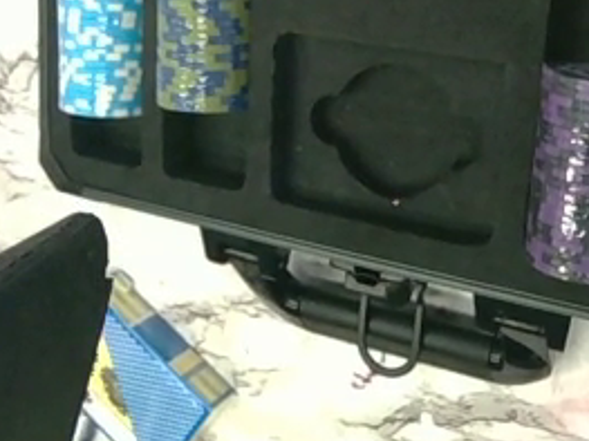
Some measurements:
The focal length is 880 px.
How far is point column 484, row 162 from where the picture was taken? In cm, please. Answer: 31.4 cm
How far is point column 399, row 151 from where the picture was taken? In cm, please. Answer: 34.0 cm
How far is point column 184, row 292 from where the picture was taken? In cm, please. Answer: 45.8 cm
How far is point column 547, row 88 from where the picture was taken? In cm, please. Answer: 27.3 cm
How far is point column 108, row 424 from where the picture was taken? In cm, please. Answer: 48.0 cm
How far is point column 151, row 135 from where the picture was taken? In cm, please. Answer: 37.3 cm
